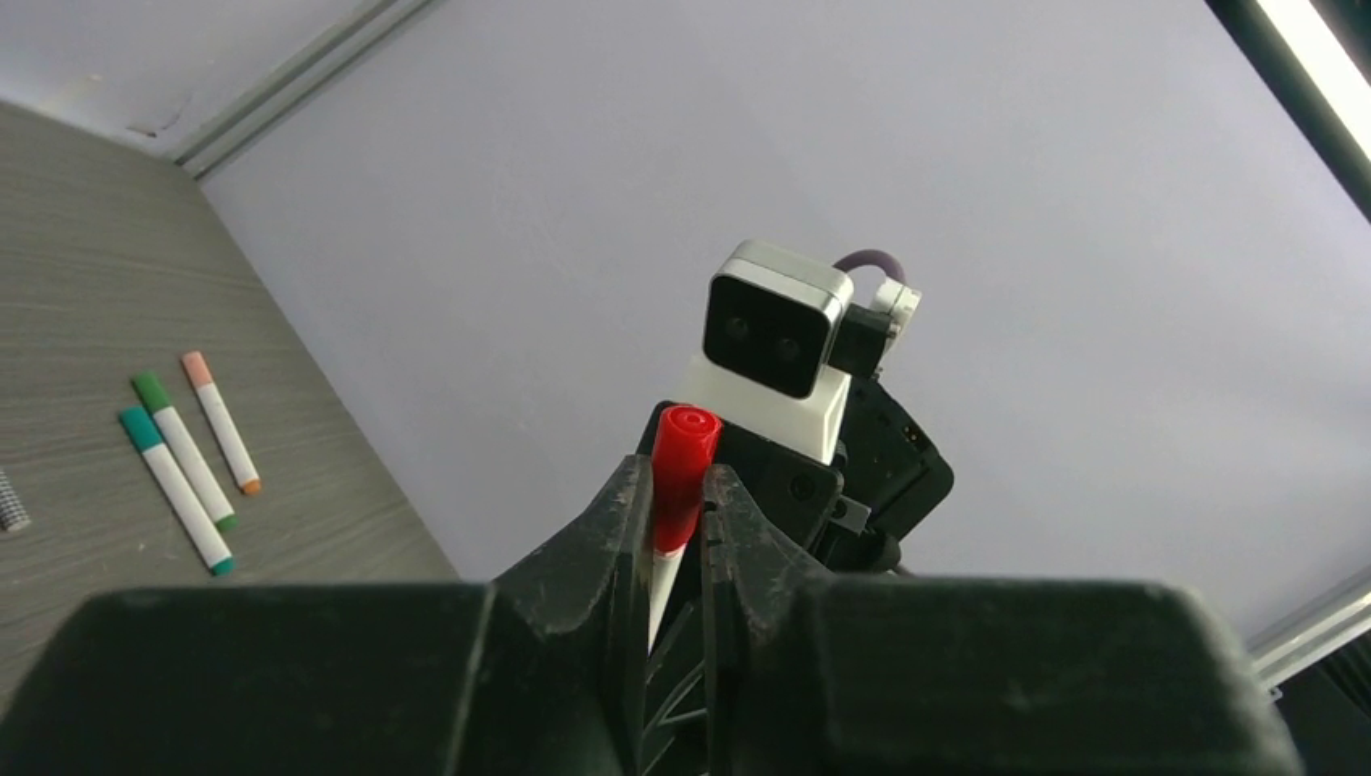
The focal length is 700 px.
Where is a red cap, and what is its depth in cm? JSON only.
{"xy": [687, 427], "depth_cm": 13.7}
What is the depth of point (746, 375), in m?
0.241
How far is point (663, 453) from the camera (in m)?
0.138
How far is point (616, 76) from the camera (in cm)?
70.1
